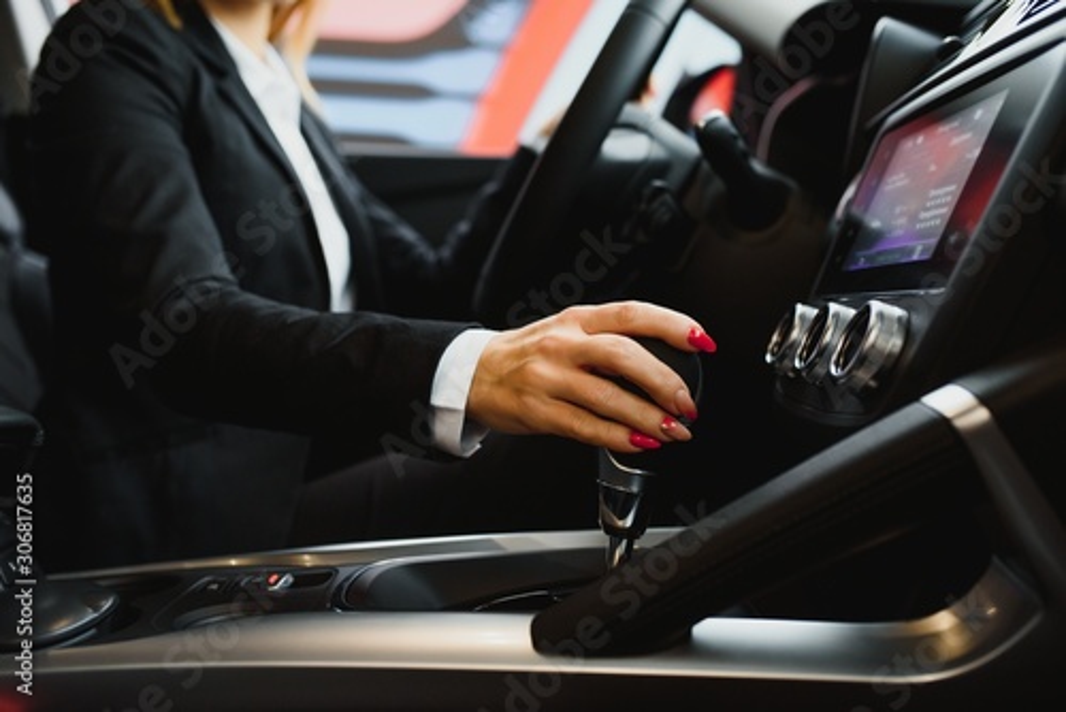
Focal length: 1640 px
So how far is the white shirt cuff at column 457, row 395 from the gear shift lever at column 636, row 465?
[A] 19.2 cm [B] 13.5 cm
[B] 13.5 cm
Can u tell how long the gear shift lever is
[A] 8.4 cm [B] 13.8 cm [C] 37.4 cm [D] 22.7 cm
[B] 13.8 cm
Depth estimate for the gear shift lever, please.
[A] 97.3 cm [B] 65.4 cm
[A] 97.3 cm
